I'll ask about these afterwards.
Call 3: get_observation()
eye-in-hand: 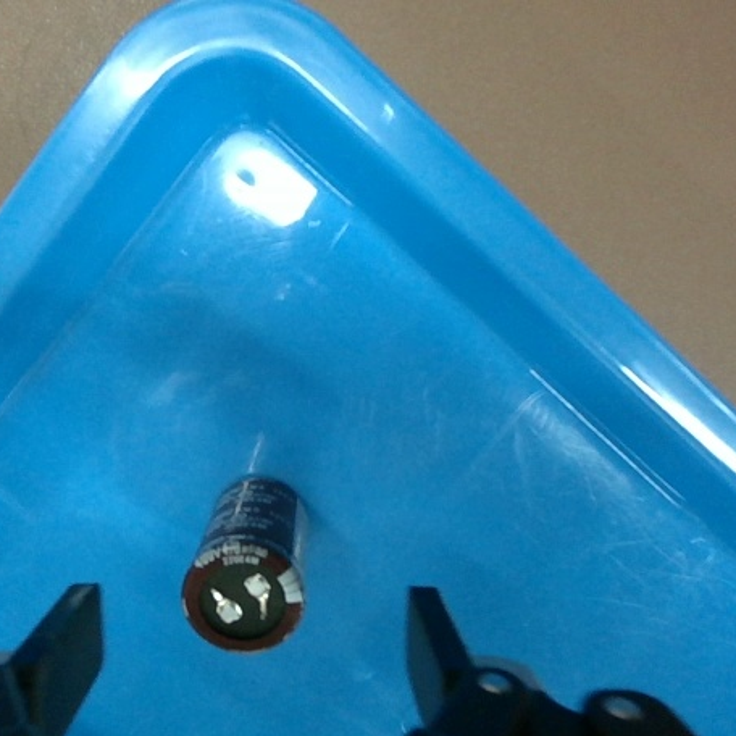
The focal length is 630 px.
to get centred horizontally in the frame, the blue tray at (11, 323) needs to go right.
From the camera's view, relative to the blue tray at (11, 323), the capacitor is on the right.
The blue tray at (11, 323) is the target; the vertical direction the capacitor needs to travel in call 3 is up.
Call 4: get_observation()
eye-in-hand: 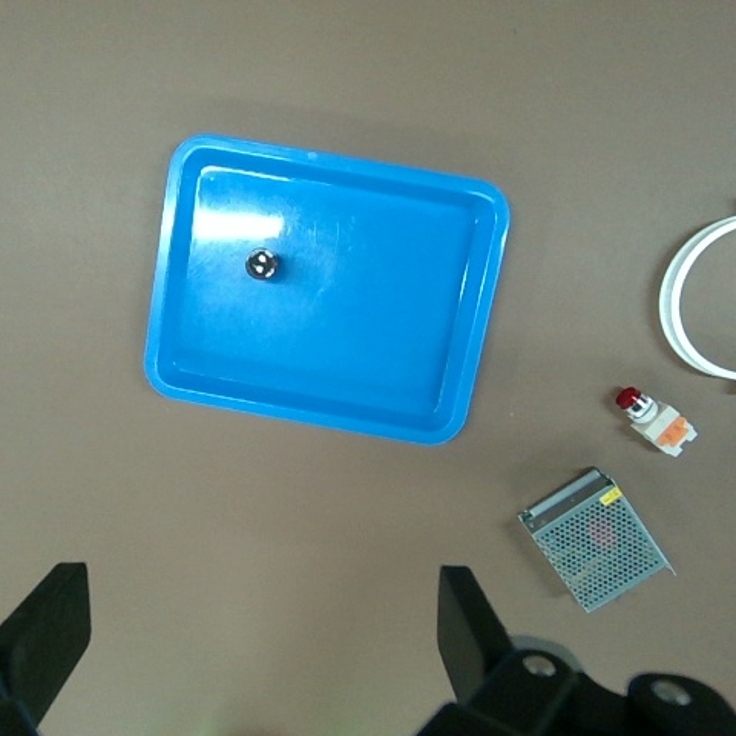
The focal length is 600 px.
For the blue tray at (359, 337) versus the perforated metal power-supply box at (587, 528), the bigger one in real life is the blue tray.
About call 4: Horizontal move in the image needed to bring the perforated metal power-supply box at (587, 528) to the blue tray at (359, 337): left.
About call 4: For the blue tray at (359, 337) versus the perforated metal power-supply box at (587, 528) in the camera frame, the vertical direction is up.
